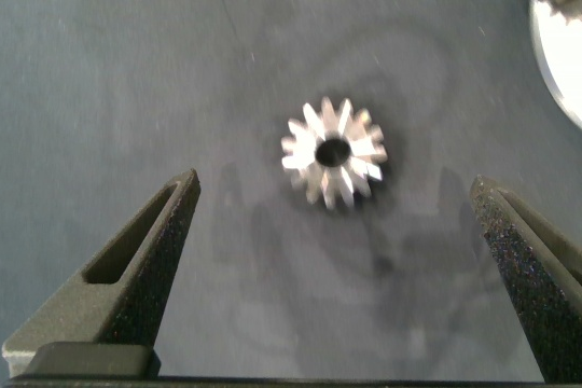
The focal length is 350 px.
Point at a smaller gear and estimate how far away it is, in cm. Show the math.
Pixel: (333, 154)
Edges: (300, 186), (370, 117)
Size in the image = √((370 − 300)² + (186 − 117)²) = 98 px
Real size ≈ 3.9 cm
Distance from the camera = focal length × real size / size in the image = 350 × 3.9 / 98 = 13.9 cm
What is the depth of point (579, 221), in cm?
16.7
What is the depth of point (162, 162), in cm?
17.2
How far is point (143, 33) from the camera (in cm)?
16.0
